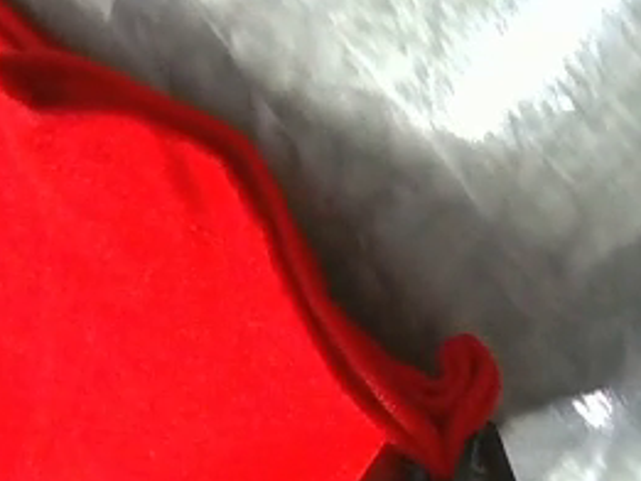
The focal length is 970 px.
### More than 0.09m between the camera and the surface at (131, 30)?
yes

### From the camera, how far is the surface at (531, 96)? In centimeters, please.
approximately 12cm

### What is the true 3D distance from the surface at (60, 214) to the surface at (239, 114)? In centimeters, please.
approximately 5cm

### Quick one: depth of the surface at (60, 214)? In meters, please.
approximately 0.18m

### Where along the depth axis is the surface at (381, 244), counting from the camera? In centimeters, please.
approximately 15cm

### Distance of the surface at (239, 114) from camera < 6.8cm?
no

